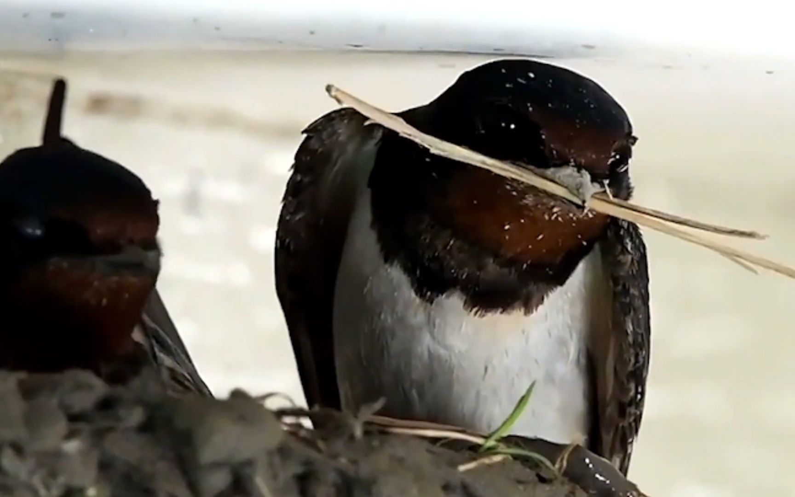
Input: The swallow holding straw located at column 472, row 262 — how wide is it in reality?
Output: The estimated width of the swallow holding straw located at column 472, row 262 is 6.0 cm.
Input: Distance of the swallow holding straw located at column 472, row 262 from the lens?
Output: The estimated depth of the swallow holding straw located at column 472, row 262 from the camera is 29.9 cm.
